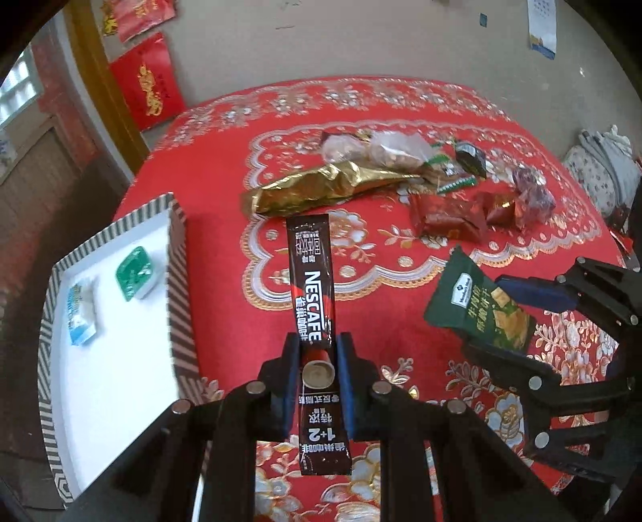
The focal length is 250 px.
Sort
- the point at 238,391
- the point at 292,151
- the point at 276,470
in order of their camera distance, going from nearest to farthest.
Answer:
1. the point at 238,391
2. the point at 276,470
3. the point at 292,151

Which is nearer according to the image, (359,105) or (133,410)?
(133,410)

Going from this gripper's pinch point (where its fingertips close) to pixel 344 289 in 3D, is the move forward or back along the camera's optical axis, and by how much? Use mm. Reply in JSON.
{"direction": "forward", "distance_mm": 55}

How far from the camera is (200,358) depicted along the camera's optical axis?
16.5 cm

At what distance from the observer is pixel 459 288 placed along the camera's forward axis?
0.118 m

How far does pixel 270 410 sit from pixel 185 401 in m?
0.030

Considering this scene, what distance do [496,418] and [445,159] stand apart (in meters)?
0.262

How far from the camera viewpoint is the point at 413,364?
154 millimetres

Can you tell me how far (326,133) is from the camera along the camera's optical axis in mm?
288

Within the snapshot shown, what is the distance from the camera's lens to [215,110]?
40.9 cm

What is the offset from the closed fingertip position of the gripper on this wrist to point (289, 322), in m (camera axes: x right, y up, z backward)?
(-0.020, 0.002, -0.045)

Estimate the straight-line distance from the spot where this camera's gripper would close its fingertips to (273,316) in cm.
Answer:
5.8

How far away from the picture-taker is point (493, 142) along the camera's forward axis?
29.8 cm

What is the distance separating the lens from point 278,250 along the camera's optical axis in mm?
207

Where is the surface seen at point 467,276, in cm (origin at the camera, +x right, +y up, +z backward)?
(8.5, 0.0, -12.1)

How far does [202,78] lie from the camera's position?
41.4 centimetres

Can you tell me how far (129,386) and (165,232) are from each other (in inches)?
6.31

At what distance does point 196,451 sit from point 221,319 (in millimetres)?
131

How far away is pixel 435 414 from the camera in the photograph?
0.066 meters

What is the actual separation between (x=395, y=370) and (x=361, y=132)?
305 millimetres

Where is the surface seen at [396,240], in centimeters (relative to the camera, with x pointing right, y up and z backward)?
(6.9, 3.2, -20.5)

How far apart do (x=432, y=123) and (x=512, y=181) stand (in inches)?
6.48

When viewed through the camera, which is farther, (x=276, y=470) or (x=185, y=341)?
(x=185, y=341)

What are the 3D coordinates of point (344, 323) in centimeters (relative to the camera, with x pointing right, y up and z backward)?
(2.0, -3.3, -17.2)

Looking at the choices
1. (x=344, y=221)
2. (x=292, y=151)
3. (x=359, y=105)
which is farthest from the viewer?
(x=359, y=105)

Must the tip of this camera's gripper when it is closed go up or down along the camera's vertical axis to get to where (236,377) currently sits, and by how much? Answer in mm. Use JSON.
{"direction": "down", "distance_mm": 36}

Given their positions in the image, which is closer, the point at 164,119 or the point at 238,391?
the point at 238,391
